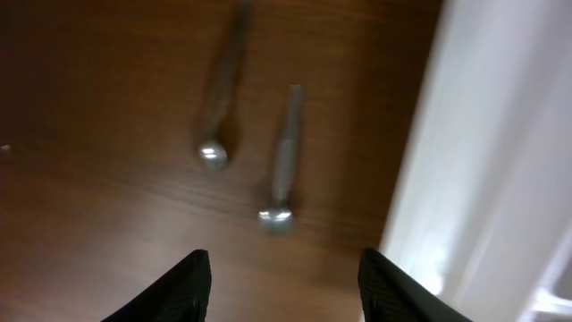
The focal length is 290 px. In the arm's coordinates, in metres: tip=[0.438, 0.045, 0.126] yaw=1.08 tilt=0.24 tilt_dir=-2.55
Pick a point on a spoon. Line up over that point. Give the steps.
Spoon: at (213, 155)
Where the gripper would land: (323, 148)
Gap right in the image ~ -0.089 m
Gap up in the image ~ -0.012 m
Image right, in the arm's axes = (cos(yaw), sin(yaw)) = (cos(1.08), sin(1.08)) = (0.471, 0.882)
Image up, in the arm's axes = (-sin(yaw), cos(yaw)) = (-0.882, 0.471)
Move = gap right * image right + gap up * image up = -0.089 * (0.471, 0.882) + (-0.012) * (-0.882, 0.471) = (-0.031, -0.084) m
New position = tip + move = (0.438, 0.045) + (-0.031, -0.084) = (0.407, -0.039) m
Distance to move = sqrt((-0.031)**2 + (-0.084)**2) = 0.090 m
Lined up already (within 0.02 m)? 0.090 >= 0.02, so no
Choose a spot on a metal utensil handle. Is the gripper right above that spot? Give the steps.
Metal utensil handle: at (287, 153)
Where the gripper would land: (323, 148)
Gap right in the image ~ -0.027 m
Gap up in the image ~ -0.007 m
Image right, in the arm's axes = (cos(yaw), sin(yaw)) = (cos(1.08), sin(1.08)) = (0.471, 0.882)
Image up, in the arm's axes = (-sin(yaw), cos(yaw)) = (-0.882, 0.471)
Move = gap right * image right + gap up * image up = -0.027 * (0.471, 0.882) + (-0.007) * (-0.882, 0.471) = (-0.007, -0.027) m
New position = tip + move = (0.438, 0.045) + (-0.007, -0.027) = (0.431, 0.018) m
Distance to move = sqrt((-0.007)**2 + (-0.027)**2) = 0.028 m
Lined up (within 0.02 m)? 0.028 >= 0.02, so no
